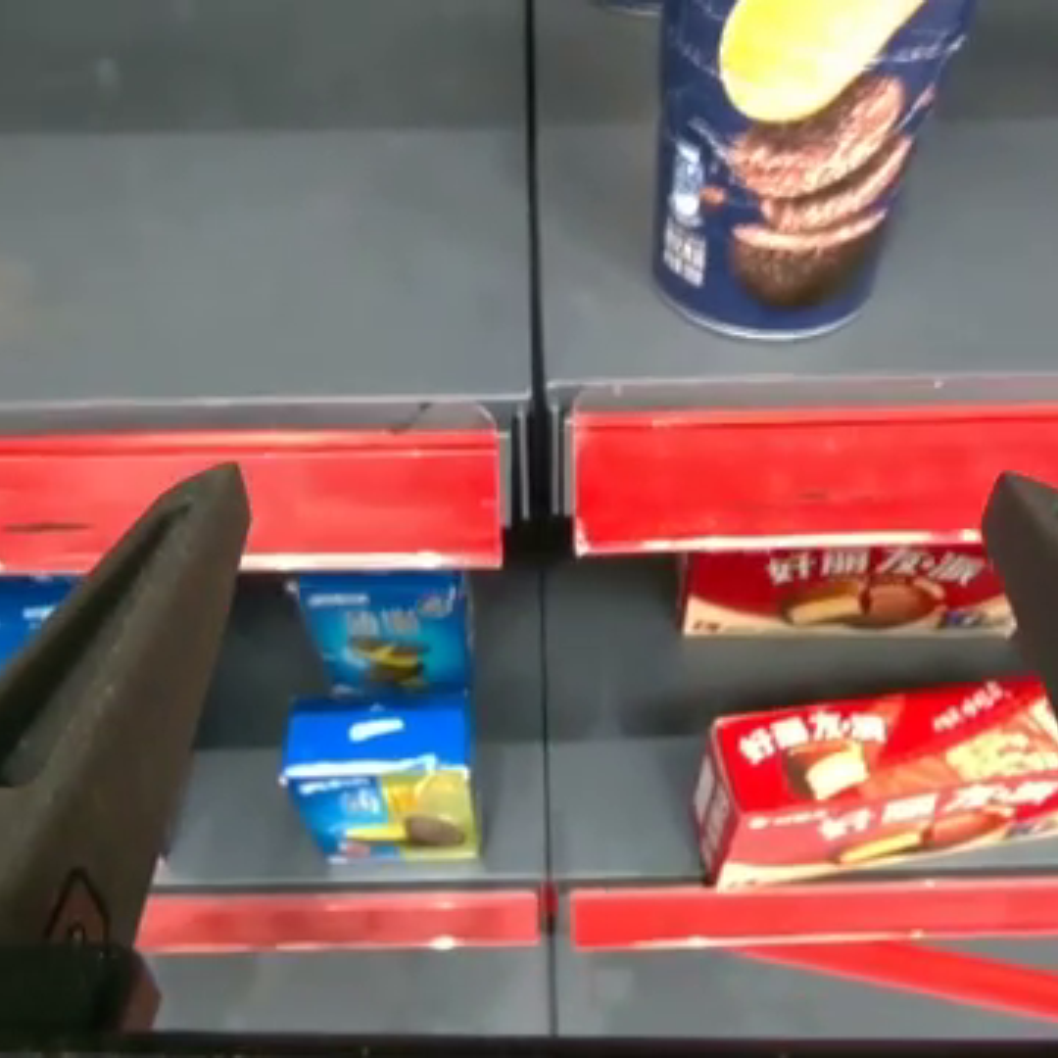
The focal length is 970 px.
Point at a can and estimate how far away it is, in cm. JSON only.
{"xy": [803, 77], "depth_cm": 22.3}
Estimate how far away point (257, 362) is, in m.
0.279
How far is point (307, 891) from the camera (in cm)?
59.5
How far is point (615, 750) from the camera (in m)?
0.654
